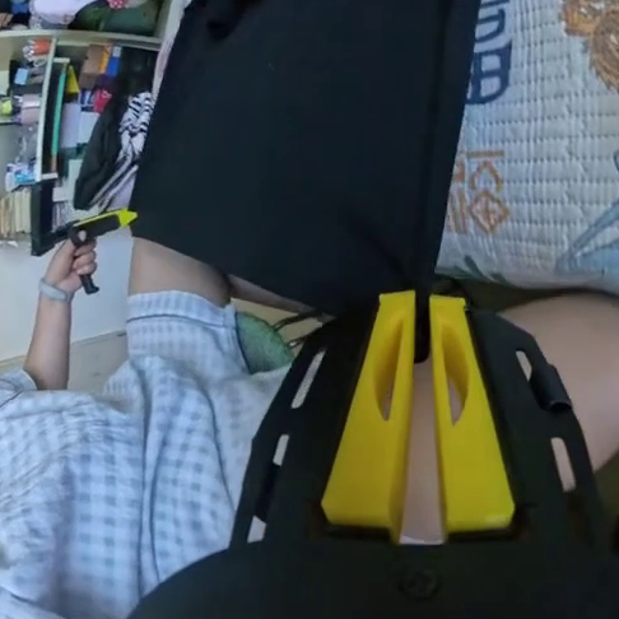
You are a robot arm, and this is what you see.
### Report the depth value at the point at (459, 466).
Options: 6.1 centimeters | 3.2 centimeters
6.1 centimeters

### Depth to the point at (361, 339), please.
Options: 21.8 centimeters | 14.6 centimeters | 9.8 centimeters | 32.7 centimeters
9.8 centimeters

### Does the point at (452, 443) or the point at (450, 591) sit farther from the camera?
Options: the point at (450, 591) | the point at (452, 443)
the point at (452, 443)

